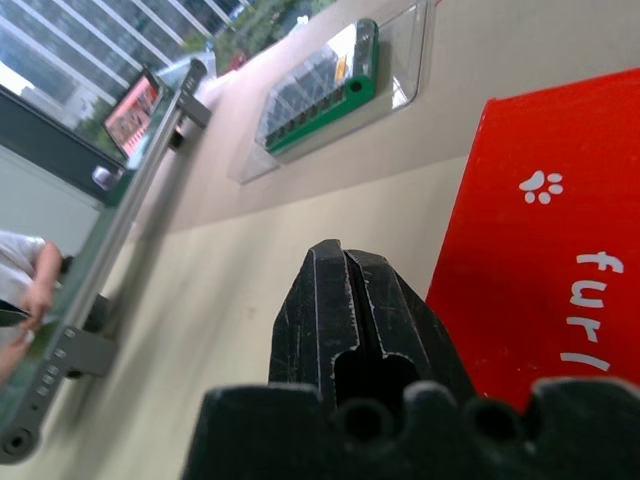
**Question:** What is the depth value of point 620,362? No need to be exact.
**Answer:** 9 cm

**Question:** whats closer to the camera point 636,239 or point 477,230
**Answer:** point 636,239

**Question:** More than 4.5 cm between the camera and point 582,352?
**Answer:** yes

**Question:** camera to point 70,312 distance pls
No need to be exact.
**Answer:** 45 cm

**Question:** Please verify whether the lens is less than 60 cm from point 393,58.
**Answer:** yes

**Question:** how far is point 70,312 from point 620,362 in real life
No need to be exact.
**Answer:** 51 cm

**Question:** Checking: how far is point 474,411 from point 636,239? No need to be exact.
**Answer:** 8 cm

